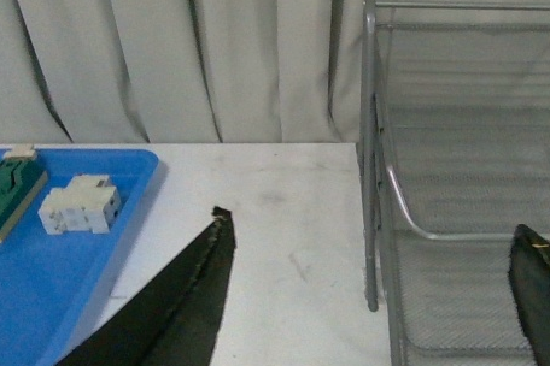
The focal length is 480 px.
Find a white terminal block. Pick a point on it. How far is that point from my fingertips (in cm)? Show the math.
Where the fingertips would meet: at (362, 221), depth ≈ 10.2 cm
White terminal block: at (83, 206), depth ≈ 52.9 cm
Forward = object depth - fingertip depth = 52.9 - 10.2 = 42.7 cm
Right of the fingertips ≈ -27.0 cm
Down from the fingertips ≈ 7.4 cm
Distance = sqrt(forward^2 + right^2 + down^2) = sqrt(42.7^2 + (-27.0)^2 + 7.4^2) = 51.1 cm
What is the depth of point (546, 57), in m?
0.568
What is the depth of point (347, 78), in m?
0.618
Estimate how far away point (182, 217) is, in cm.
56.8
